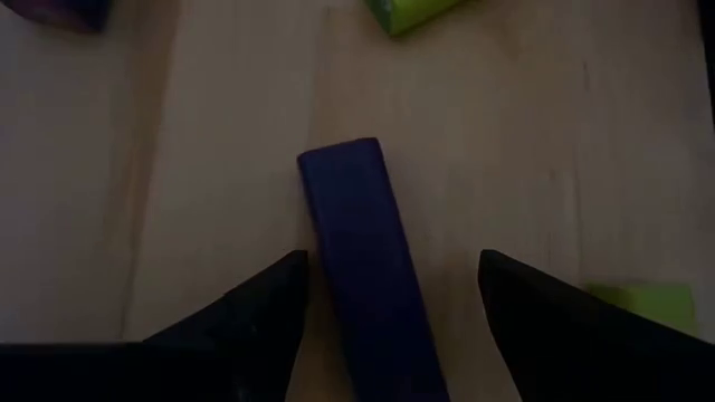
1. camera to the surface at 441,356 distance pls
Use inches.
The depth is 4.3 in.
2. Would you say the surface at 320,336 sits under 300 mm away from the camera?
yes
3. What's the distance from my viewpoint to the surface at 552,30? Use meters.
I'd estimate 0.130 m.
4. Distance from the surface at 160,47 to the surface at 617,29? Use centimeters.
Around 16.1 cm, point to point.
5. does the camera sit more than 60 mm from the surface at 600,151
yes
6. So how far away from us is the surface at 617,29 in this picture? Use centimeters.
Maybe 13.4 cm.
